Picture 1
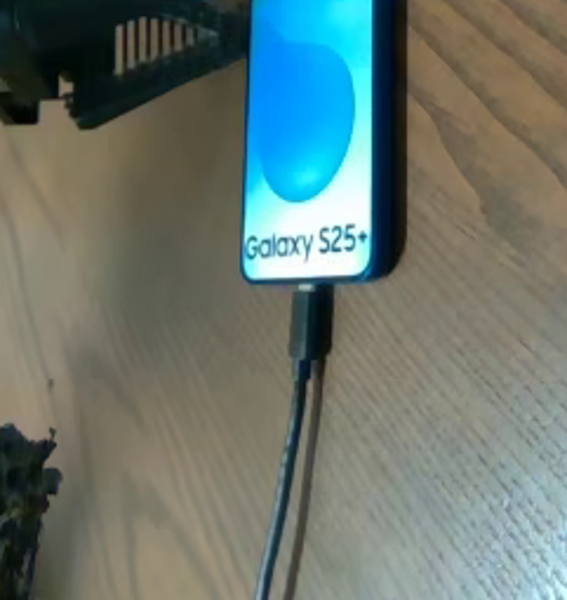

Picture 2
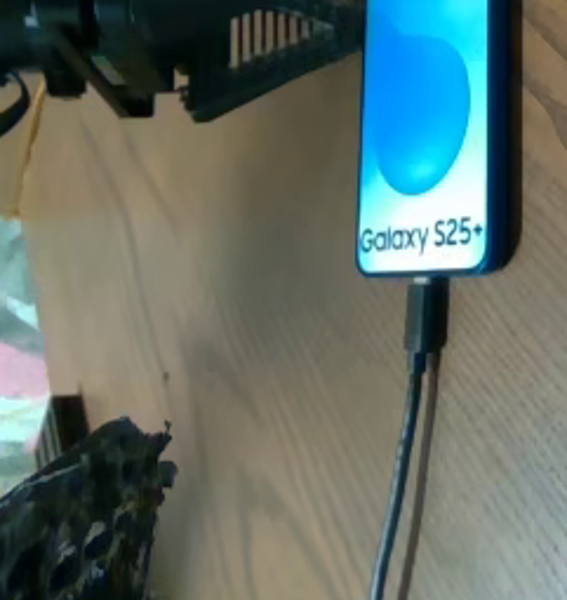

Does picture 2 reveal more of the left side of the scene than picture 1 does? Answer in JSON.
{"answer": "yes"}
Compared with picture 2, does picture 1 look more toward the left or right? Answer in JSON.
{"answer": "right"}
